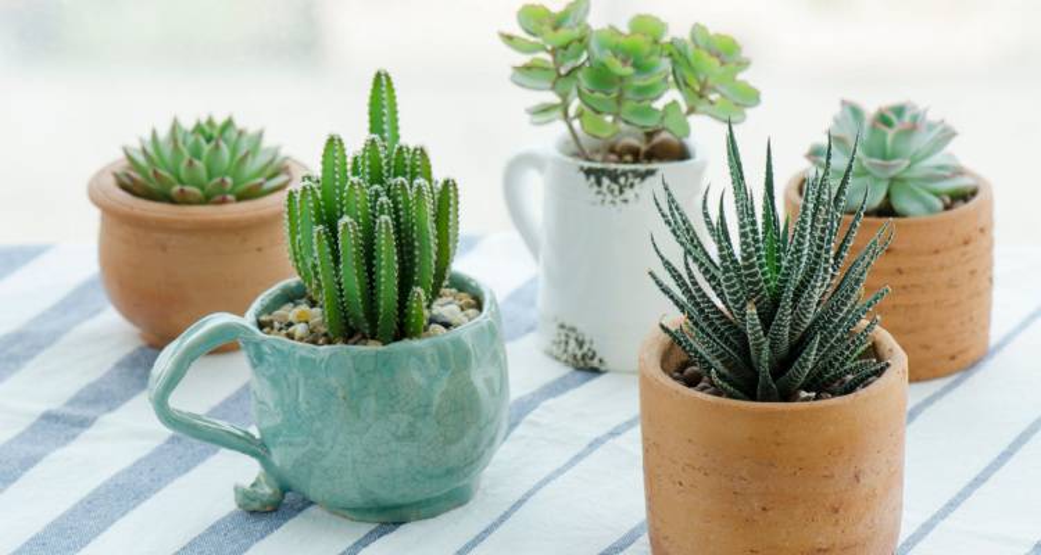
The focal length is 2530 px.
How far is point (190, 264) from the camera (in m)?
1.08
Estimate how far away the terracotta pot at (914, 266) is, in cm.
104.8
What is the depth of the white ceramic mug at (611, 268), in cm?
107.2
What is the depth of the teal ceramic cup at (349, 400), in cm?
94.2
